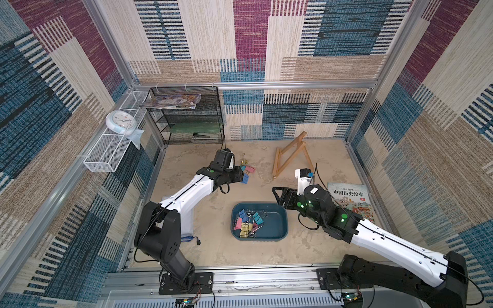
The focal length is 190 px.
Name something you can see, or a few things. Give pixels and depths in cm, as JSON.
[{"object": "wooden easel stand", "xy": [276, 170], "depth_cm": 102.6}]
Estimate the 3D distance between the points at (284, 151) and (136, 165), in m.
0.775
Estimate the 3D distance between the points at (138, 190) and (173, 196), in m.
0.603
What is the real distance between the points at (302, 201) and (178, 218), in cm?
37.7
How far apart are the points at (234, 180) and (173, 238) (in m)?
0.378
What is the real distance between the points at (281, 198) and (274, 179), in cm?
40.1
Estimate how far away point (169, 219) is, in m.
0.449
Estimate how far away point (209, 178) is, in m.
0.616
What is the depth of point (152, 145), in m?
1.149
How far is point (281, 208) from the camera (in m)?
0.877
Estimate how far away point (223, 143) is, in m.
1.109
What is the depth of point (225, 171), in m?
0.746
